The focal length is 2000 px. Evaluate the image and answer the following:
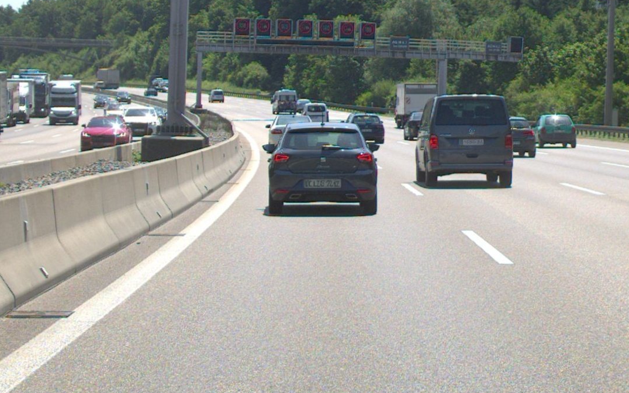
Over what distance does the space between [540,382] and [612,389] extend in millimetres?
527

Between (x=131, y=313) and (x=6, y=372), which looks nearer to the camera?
(x=6, y=372)

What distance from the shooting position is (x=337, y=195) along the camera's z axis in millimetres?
29238

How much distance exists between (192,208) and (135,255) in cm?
849

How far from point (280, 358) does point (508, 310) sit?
348 centimetres

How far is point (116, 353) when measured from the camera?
1292 centimetres

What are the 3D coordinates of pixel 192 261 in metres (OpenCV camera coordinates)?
(-1.27, 0.67, 20.86)

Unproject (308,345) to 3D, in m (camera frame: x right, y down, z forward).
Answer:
(-0.04, 1.00, 13.56)

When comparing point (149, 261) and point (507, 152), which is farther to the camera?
point (507, 152)

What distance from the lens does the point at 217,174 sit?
1509 inches

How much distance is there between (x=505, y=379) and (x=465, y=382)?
237 millimetres

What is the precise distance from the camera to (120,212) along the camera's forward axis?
22477 millimetres

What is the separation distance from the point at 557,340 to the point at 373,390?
2871 millimetres

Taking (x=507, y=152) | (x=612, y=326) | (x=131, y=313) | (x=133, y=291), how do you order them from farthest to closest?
1. (x=507, y=152)
2. (x=133, y=291)
3. (x=131, y=313)
4. (x=612, y=326)

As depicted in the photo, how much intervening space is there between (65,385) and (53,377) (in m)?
0.43

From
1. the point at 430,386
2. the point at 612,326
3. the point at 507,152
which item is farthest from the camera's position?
the point at 507,152

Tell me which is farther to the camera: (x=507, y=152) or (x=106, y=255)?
(x=507, y=152)

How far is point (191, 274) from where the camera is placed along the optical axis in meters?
19.0

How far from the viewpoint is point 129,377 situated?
462 inches

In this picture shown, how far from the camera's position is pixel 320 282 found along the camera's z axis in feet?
60.1

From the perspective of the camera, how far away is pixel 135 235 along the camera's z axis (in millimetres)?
22869

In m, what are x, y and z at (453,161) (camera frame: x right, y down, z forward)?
(2.82, -0.71, 40.74)

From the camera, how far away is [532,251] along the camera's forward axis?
22.2m
